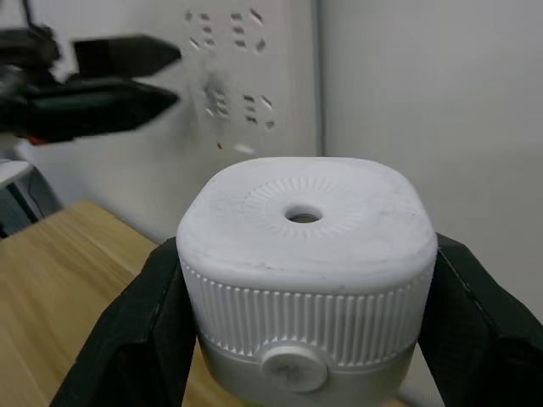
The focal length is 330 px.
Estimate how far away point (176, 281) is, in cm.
7.2
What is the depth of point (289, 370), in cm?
6.5
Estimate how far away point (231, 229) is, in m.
0.069
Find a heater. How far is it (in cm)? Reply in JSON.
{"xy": [305, 270], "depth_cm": 5.9}
